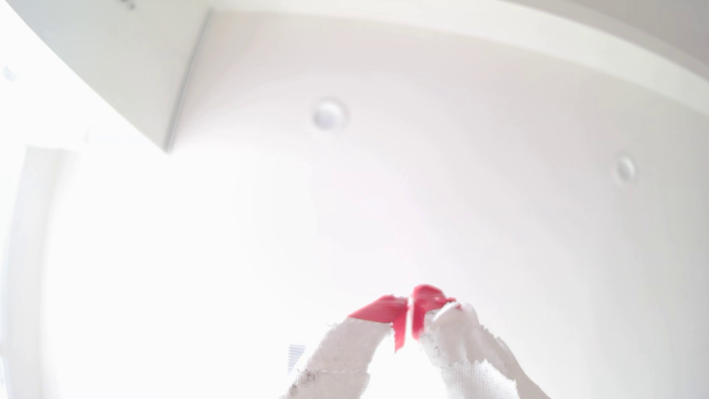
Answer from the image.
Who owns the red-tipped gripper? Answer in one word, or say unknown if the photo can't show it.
Unknown

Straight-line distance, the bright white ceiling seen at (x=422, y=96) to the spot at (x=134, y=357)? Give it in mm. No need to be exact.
622 mm

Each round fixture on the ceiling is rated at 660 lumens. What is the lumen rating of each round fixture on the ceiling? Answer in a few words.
660 lumens

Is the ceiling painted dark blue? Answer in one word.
No

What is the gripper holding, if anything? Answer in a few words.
Nothing that can be seen

